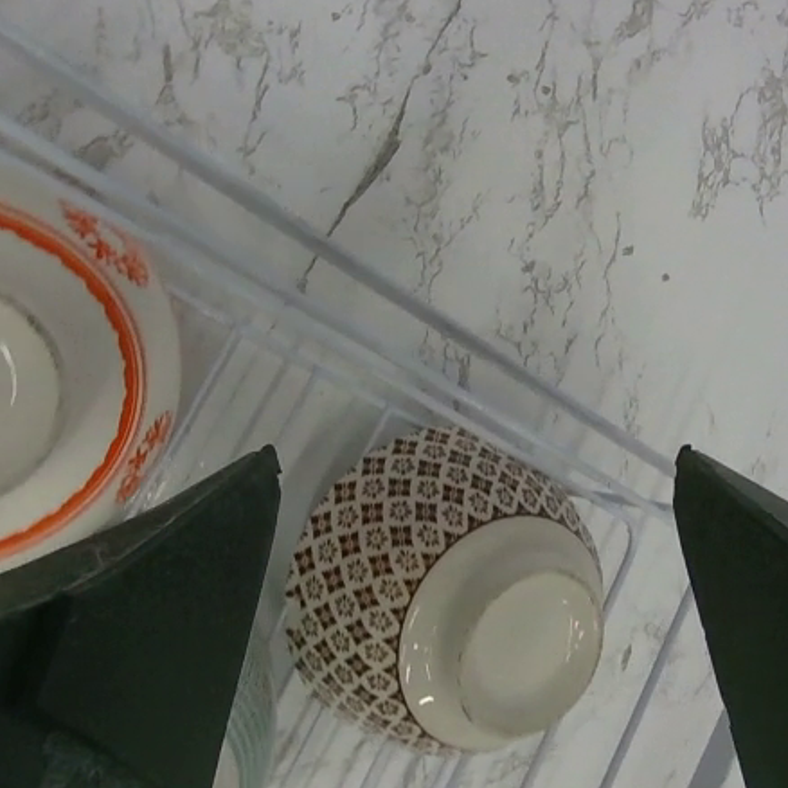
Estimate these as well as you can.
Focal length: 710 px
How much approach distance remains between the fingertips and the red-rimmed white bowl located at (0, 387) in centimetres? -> 0.8 centimetres.
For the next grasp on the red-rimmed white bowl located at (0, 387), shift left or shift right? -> Left.
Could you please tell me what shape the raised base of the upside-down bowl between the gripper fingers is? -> Round
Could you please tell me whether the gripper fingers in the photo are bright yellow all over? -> No, they're black or very dark.
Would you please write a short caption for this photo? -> A dark gripper hovers over upside-down patterned dishes in a wire rack on a marbled surface.
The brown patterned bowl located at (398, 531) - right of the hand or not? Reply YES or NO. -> NO.
